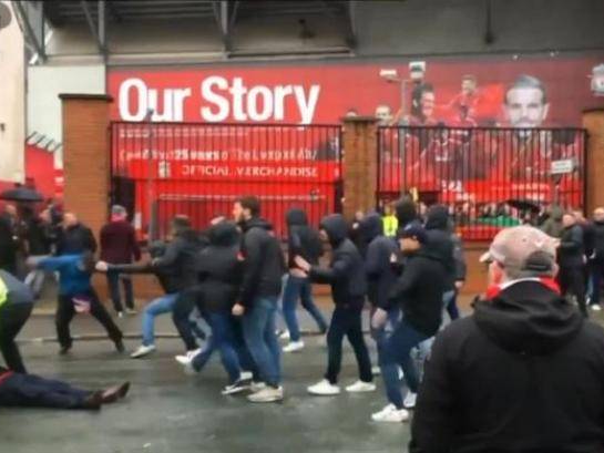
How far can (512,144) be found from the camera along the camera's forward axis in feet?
69.0

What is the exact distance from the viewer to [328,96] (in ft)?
131

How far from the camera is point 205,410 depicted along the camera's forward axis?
9.03 m

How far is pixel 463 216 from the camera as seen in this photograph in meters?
20.5

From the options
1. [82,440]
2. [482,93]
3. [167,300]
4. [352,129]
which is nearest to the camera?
[82,440]

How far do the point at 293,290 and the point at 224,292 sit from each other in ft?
10.7

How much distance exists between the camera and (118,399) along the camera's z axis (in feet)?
30.7

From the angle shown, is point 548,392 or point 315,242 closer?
point 548,392

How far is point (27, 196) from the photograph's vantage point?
19.3 m

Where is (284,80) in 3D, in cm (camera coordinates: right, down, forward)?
(-65, -538, 4045)

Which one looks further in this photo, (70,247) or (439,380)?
(70,247)

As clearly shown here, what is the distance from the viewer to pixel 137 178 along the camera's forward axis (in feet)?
65.4

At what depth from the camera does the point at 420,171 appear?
21486mm

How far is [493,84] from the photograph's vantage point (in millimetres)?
38942

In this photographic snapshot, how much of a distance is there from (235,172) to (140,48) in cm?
2425

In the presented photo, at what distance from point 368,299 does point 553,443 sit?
7.05 m

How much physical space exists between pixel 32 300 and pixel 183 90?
106 feet

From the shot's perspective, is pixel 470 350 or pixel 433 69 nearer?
pixel 470 350

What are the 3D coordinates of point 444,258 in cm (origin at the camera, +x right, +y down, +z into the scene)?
(112, 25, 859)

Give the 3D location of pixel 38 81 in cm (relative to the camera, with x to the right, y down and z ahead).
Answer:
(-1009, -556, 4224)

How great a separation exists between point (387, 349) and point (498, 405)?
523cm

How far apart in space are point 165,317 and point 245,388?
21.9ft

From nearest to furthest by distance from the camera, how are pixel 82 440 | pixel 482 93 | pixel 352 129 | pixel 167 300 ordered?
pixel 82 440
pixel 167 300
pixel 352 129
pixel 482 93
